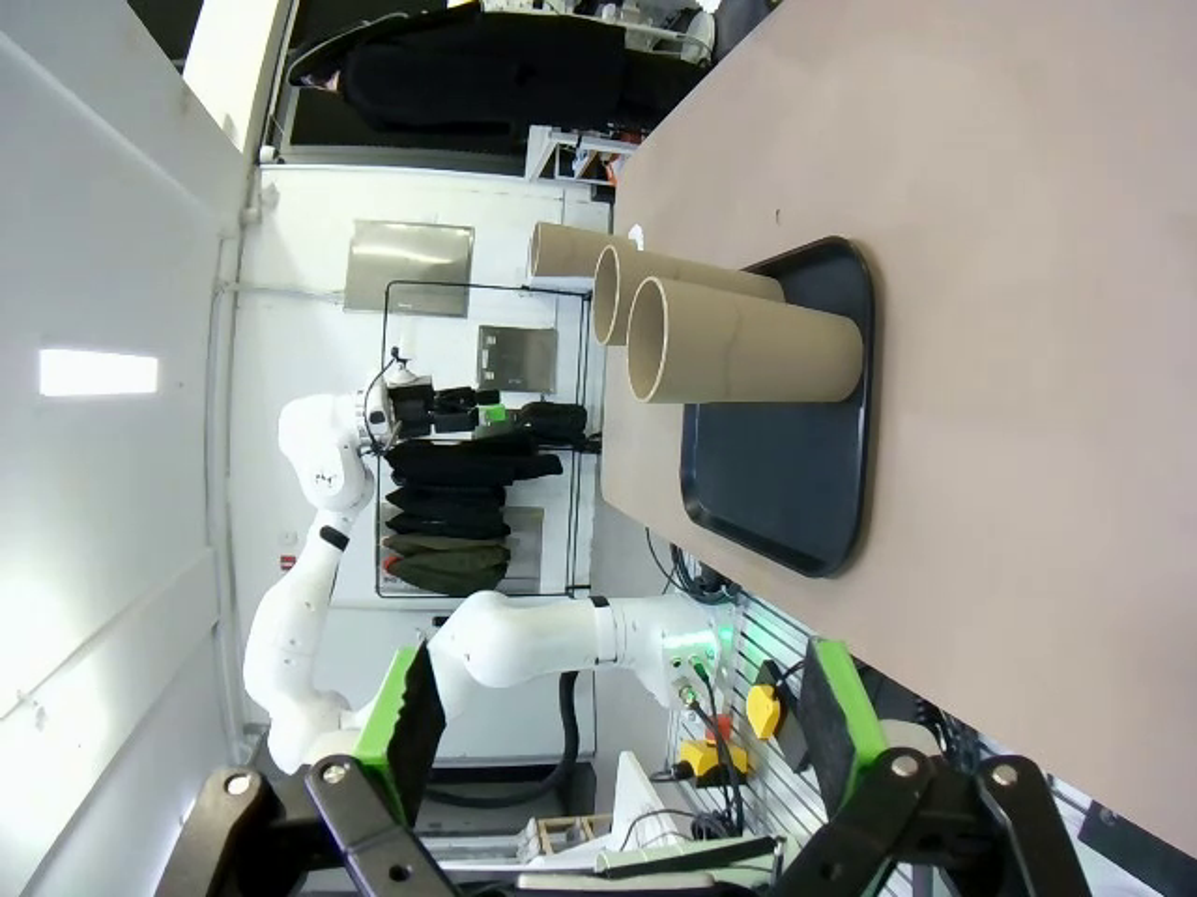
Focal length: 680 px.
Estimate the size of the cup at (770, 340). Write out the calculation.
Actual span: about 17.1 cm
Endpoints: (629, 340), (861, 340)
Span in the image = 861 - 629 = 232 px
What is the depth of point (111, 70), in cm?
164.5
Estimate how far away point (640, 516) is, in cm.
96.6
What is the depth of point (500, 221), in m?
4.082
